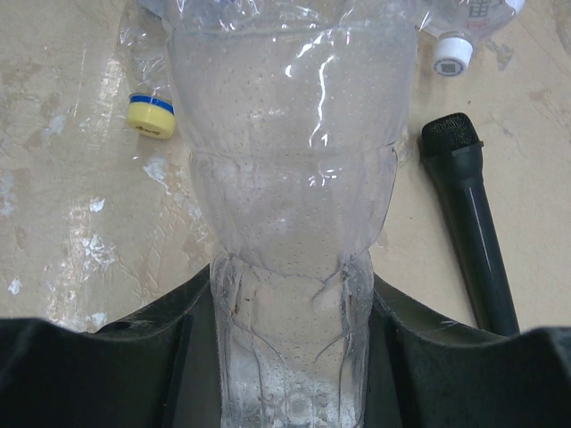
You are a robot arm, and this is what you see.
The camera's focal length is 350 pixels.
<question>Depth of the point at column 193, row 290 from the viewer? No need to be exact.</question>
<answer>About 10 centimetres.</answer>
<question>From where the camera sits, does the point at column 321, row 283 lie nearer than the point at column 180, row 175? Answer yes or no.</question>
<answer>Yes.</answer>
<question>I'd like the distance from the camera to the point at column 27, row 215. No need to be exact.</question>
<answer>About 23 centimetres.</answer>
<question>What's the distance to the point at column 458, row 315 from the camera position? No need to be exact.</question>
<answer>About 33 centimetres.</answer>
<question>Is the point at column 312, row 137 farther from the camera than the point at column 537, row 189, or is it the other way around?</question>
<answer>The point at column 537, row 189.</answer>
